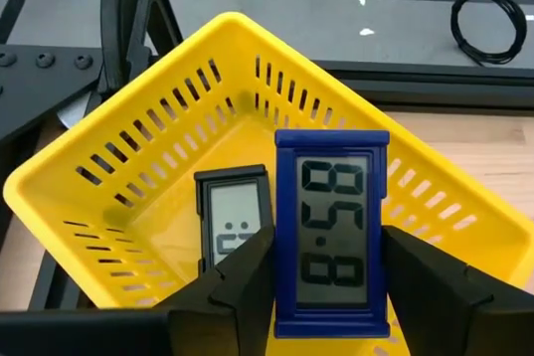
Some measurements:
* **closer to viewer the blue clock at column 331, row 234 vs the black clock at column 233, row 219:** blue clock
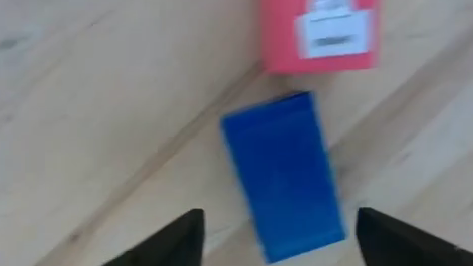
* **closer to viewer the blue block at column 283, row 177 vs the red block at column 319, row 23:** red block
